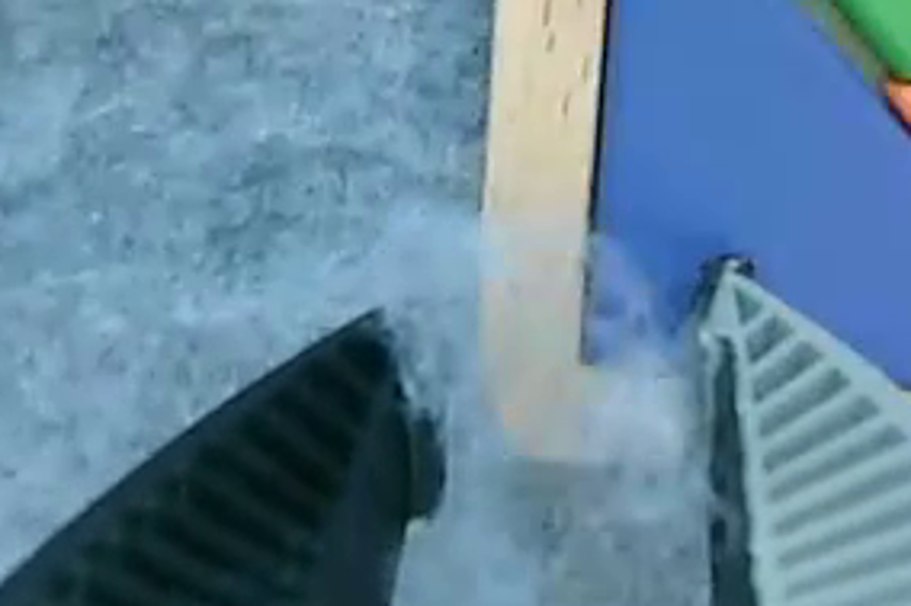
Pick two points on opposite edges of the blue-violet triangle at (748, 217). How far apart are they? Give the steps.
Real span ≈ 2.6 cm
Edges: (656, 292), (890, 103)
Apparent span = √((890 − 656)² + (292 − 103)²) = 301 px
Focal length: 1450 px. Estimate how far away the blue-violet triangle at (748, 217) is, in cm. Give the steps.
Depth = focal length × real span / apparent span = 1450 × 2.6 / 301 = 12.5 cm
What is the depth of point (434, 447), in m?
0.125
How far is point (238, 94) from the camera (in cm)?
13.3
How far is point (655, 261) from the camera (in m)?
0.127
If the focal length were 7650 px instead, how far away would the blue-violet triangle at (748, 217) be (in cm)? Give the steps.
Depth = focal length × real span / apparent span = 7650 × 2.6 / 301 = 66.1 cm
